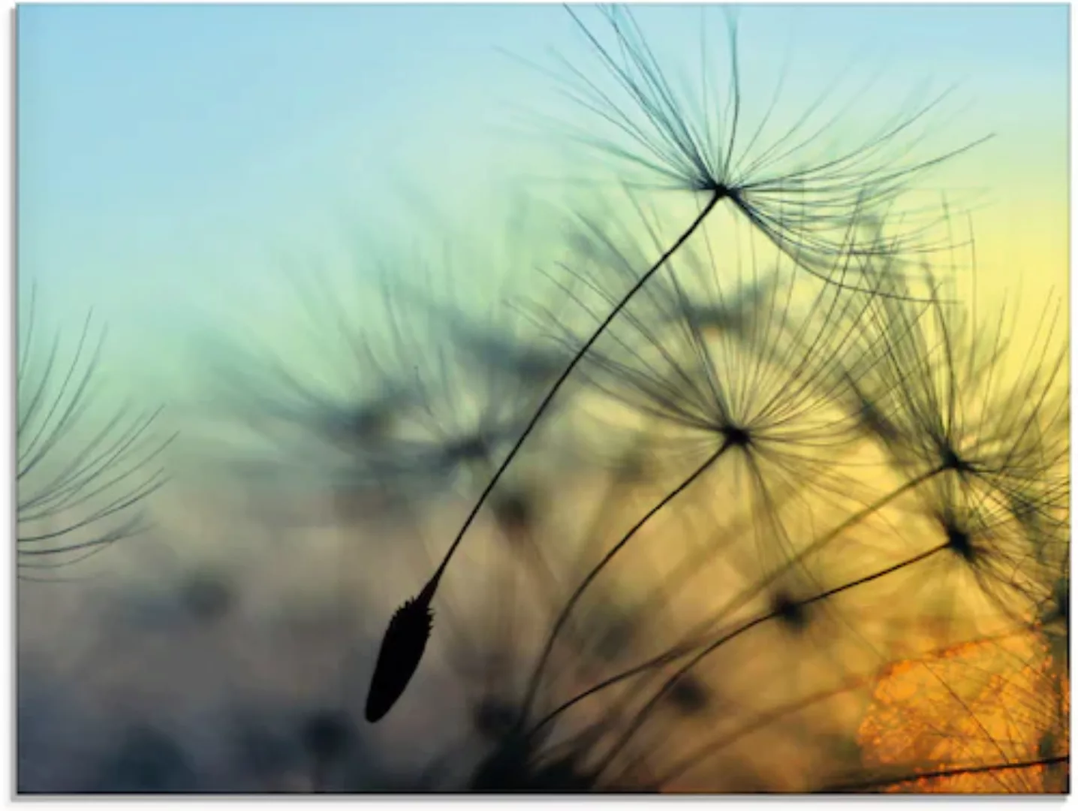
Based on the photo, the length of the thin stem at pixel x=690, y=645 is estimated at 12 mm.
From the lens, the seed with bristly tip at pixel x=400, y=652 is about 41 mm away.
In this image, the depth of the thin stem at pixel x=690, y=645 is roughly 41 mm.
